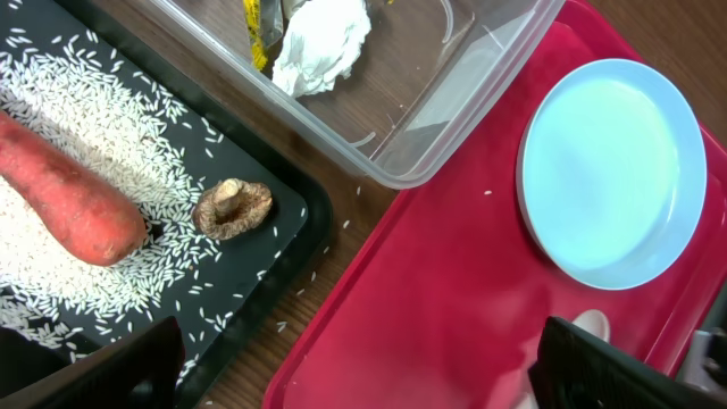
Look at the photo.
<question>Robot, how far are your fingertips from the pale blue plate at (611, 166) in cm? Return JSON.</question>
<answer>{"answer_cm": 31.4}</answer>
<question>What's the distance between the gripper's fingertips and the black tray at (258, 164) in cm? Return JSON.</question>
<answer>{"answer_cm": 17.4}</answer>
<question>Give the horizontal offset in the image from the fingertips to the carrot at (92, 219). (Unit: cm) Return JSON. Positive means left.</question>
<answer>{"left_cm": 13.8}</answer>
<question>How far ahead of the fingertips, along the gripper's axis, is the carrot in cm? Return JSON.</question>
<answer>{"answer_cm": 9.3}</answer>
